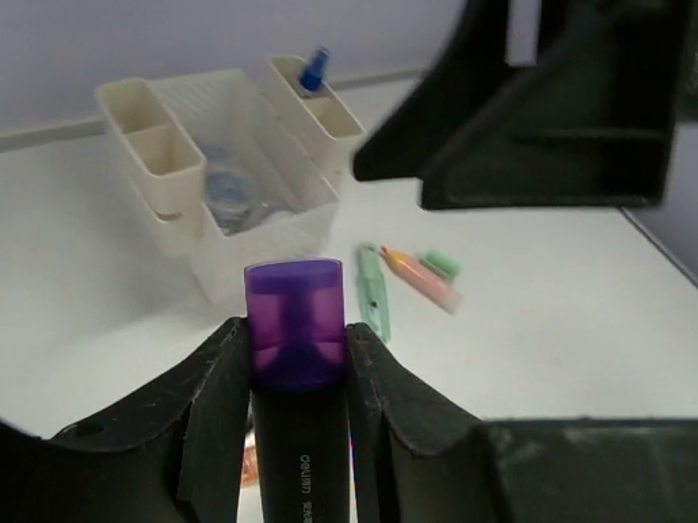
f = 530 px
Estimate how far from the lens the spot at pixel [163, 283] is.
(A) 48.5 cm (B) 25.8 cm
A
Check whether the spot at pixel [235, 332] lies at a greater depth than the spot at pixel [409, 86].
(A) No (B) Yes
A
Determine whether the spot at pixel [354, 361] is located at a distance greater than 4.8 cm from the camera.
(A) Yes (B) No
A
Checking: how far is the spot at pixel [576, 34] from my camera right now?
(A) 12.2 cm (B) 8.6 cm (C) 17.4 cm
C
